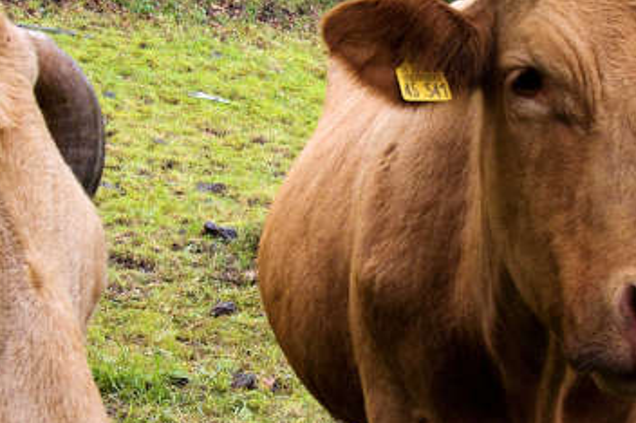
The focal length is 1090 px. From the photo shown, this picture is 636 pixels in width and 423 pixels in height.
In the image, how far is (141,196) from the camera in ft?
31.5

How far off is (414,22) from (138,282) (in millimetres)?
5344

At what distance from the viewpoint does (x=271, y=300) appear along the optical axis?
4.98 m

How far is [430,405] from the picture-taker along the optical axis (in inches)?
129

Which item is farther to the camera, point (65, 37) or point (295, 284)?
point (65, 37)

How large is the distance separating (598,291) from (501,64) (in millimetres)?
721

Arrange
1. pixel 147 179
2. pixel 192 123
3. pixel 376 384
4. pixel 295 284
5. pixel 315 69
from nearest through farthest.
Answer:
pixel 376 384 → pixel 295 284 → pixel 147 179 → pixel 192 123 → pixel 315 69

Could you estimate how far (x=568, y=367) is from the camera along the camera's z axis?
291 centimetres

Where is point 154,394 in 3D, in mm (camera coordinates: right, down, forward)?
(-900, 1014, 6057)

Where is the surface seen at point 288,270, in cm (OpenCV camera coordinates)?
(-12, 25, 457)

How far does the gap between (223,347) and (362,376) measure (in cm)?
344

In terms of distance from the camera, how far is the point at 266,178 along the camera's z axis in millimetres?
10877

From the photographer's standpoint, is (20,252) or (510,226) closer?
(20,252)

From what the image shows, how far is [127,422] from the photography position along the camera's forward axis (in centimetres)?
566

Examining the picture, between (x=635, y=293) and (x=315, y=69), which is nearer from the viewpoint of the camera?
(x=635, y=293)

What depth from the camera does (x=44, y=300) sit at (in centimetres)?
202

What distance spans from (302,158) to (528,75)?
8.49 feet

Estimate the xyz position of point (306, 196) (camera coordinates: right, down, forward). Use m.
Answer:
(-0.05, -0.06, 4.61)

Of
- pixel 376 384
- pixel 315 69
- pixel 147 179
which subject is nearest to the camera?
pixel 376 384

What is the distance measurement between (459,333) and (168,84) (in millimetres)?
10366

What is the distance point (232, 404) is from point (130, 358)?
2.27 feet

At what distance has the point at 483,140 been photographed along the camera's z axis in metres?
2.97

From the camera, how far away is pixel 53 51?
270cm
